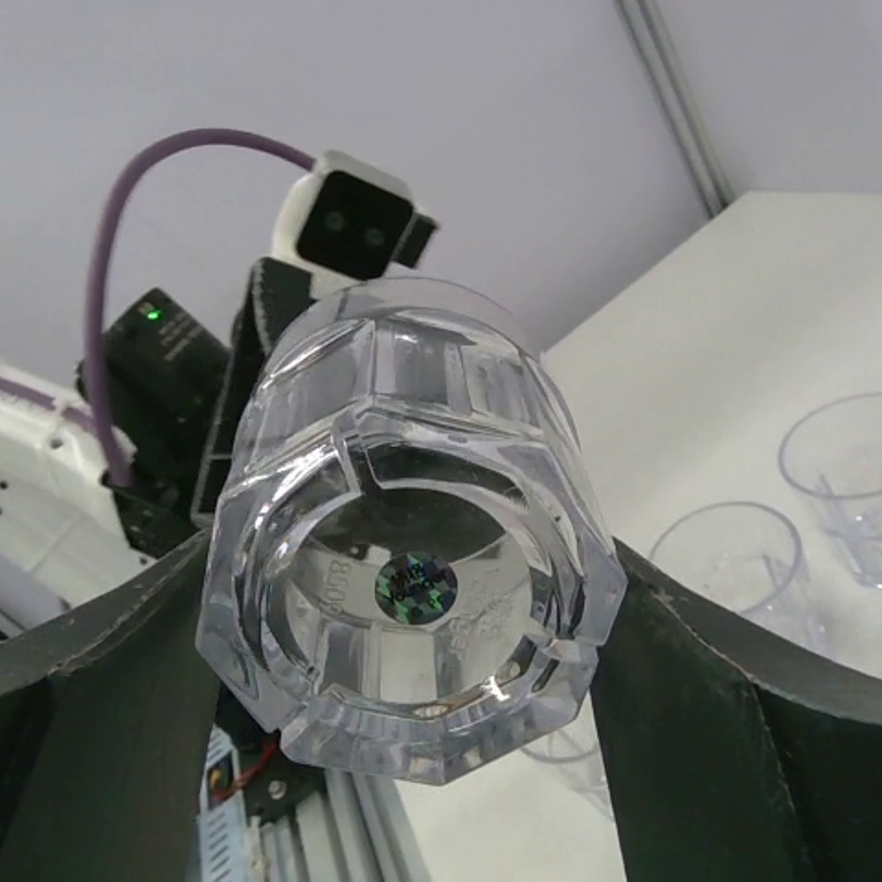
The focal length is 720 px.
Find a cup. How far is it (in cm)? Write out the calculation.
Pixel: (860, 458)
Edge pixels: (859, 396), (878, 584)
Span in the image = √((878 − 859)² + (584 − 396)²) = 189 px
Real span ≈ 11.1 cm
Distance = focal length × real span / span in the image = 720 × 11.1 / 189 = 42.3 cm
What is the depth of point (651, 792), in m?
0.101
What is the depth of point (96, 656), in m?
0.087
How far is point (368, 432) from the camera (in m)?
0.104
